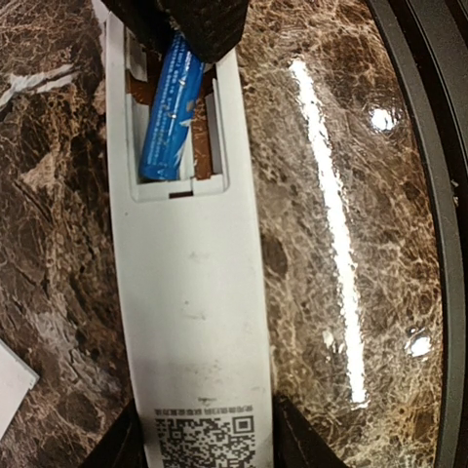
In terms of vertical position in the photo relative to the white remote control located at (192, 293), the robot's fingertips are further down.
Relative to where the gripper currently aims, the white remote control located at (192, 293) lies 0.5 cm left and 4.3 cm up.
